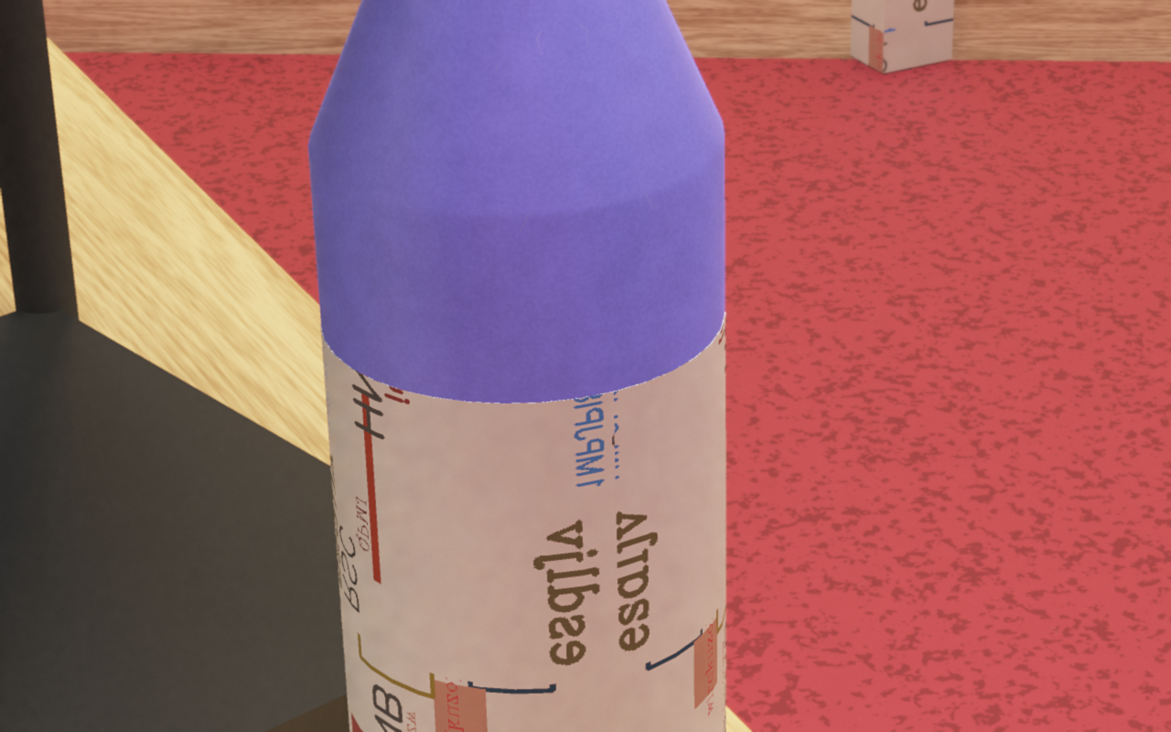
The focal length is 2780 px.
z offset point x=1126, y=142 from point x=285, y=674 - 2.12 m
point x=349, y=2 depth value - 3.05 m
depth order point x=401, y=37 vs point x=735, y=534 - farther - Point x=735, y=534
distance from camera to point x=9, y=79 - 0.83 m
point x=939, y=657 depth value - 1.94 m
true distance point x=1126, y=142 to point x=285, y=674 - 2.23 m
